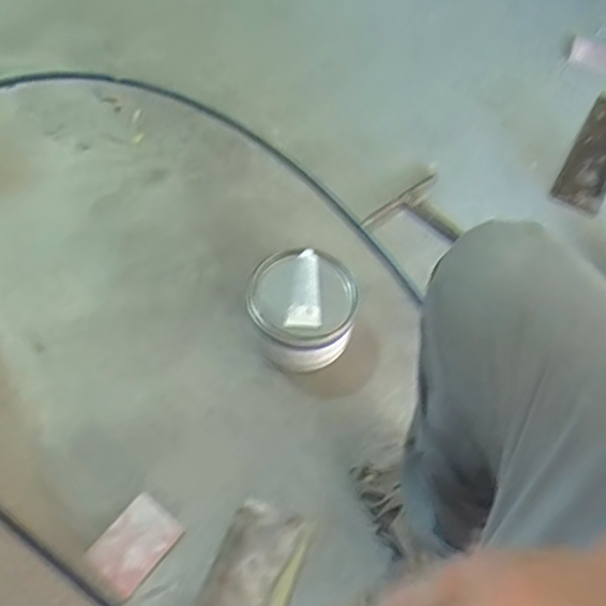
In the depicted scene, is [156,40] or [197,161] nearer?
[197,161]

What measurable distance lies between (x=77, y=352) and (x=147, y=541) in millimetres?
280

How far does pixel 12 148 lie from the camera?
3.366 feet

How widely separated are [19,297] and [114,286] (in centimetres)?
13.6

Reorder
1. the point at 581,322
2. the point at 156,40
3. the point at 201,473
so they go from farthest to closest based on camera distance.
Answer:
the point at 156,40, the point at 201,473, the point at 581,322

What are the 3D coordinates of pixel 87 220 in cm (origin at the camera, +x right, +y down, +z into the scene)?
(-34.0, -13.0, 97.5)

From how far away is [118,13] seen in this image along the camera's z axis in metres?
1.25

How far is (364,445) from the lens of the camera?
793 millimetres

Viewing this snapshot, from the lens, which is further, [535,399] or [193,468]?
[193,468]

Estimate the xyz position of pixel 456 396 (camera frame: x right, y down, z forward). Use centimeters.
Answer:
(11.4, 7.0, 46.0)

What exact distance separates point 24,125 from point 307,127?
503 mm

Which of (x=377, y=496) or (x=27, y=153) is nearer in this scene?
(x=377, y=496)

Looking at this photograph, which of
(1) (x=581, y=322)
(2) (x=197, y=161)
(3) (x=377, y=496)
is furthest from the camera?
(2) (x=197, y=161)

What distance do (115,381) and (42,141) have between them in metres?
0.46

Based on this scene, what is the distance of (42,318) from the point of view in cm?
89.5

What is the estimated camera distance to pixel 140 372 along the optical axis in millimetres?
867

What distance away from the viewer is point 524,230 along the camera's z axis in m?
0.43

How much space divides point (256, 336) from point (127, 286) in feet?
0.71

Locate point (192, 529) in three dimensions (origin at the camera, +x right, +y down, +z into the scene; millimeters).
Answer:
(-140, 286, 779)

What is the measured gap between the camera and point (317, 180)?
3.445 feet

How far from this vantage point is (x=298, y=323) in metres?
0.83

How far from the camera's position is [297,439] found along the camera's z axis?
0.84 meters
